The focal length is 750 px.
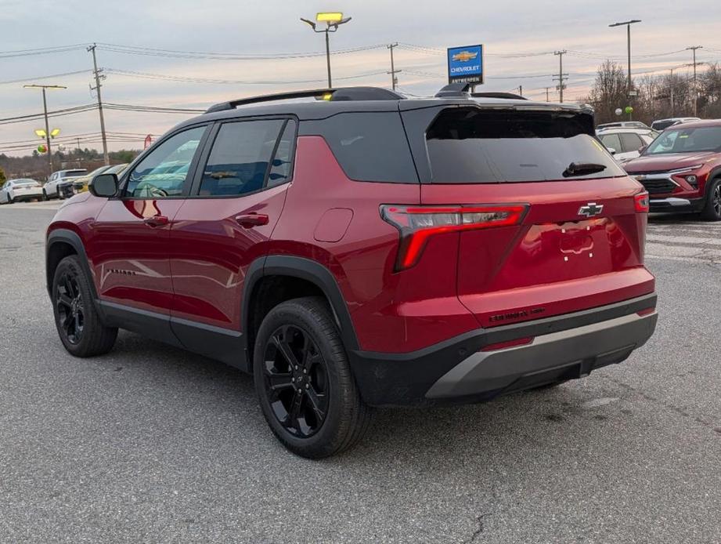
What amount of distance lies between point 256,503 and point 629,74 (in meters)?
67.0

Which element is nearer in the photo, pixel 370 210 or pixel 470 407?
pixel 370 210

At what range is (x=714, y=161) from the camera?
13055 millimetres

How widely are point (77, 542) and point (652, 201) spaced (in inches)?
475

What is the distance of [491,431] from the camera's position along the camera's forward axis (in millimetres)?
3982

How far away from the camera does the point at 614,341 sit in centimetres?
351

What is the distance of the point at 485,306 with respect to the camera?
3.12m

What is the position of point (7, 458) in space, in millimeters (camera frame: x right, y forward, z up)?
(-1809, 3832, -953)

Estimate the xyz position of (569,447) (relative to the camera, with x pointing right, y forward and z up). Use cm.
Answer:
(105, 375, -88)

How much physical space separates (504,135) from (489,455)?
1.55 meters

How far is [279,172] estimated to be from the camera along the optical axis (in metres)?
3.82

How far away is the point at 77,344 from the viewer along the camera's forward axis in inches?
224

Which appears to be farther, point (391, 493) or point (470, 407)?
point (470, 407)

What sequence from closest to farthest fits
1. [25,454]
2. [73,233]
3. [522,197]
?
1. [522,197]
2. [25,454]
3. [73,233]

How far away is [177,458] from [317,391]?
0.80m

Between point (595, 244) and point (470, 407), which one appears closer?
point (595, 244)

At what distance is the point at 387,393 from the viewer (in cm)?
330

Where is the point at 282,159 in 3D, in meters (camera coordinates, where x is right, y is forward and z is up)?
(-0.40, 3.85, 0.58)

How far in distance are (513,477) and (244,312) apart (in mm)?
1582

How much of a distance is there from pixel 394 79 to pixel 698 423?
73.3m

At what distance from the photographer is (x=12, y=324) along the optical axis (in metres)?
7.13

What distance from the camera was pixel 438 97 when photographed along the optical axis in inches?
135

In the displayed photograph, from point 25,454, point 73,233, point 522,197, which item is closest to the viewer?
point 522,197
